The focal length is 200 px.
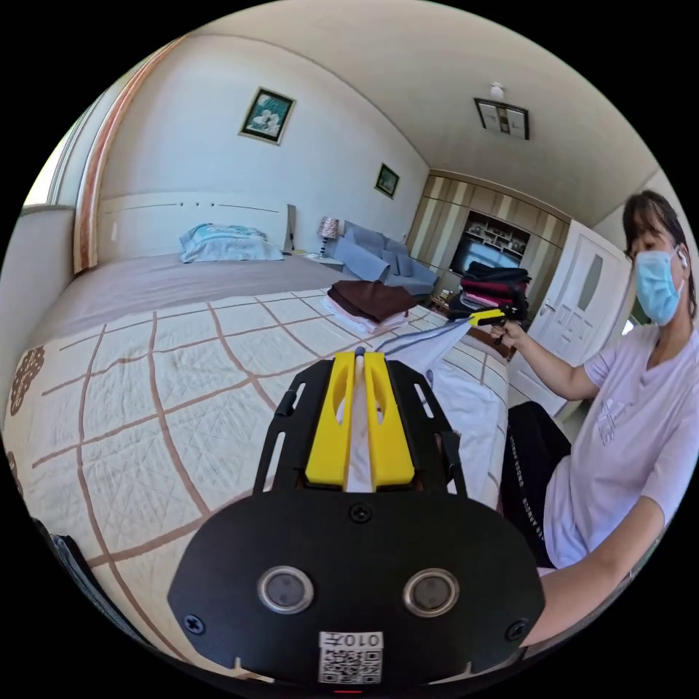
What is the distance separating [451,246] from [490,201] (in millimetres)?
1192

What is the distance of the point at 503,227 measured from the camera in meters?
2.654

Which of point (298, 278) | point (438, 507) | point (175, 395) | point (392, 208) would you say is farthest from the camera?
point (392, 208)

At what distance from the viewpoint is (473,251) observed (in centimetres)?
317.8

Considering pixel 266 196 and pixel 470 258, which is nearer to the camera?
pixel 266 196

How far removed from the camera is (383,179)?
2.313 meters

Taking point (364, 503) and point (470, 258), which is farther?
point (470, 258)

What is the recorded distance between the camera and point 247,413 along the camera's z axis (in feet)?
0.997

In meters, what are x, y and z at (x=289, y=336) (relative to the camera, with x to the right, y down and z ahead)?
(-0.172, -0.055, 0.541)

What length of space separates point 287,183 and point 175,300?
1833mm

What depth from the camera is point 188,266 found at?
0.914 metres

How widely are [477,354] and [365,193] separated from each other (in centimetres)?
269.3

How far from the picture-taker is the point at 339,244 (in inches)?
88.77

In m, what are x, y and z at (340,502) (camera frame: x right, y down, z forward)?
(-0.003, 0.041, 0.049)

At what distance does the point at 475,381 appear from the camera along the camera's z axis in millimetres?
596

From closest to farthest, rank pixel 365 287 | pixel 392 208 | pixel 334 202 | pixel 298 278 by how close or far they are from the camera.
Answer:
1. pixel 365 287
2. pixel 298 278
3. pixel 334 202
4. pixel 392 208

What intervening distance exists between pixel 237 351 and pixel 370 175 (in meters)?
3.035

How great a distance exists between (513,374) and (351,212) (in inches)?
113.02

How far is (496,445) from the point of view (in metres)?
0.377

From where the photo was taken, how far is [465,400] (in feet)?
1.590

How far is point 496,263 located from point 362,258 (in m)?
2.792

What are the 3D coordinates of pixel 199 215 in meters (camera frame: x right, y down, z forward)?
(-1.271, -1.177, 1.159)

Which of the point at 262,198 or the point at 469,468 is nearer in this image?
the point at 469,468
